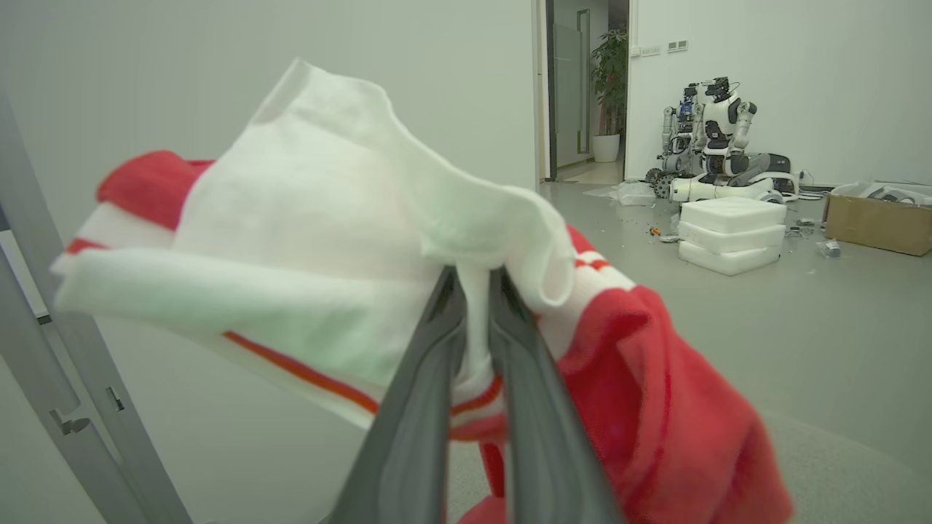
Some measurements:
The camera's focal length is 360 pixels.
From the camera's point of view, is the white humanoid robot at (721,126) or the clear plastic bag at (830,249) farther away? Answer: the white humanoid robot
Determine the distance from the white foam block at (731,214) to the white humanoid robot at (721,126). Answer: 145.7 cm
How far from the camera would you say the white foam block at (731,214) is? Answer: 176.8 cm
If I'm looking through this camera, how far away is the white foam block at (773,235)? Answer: 184.6 cm
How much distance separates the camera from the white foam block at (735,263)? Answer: 179.8 cm
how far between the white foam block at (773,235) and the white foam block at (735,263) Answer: 29.8 cm
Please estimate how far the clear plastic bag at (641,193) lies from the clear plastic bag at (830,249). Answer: 164.2 cm
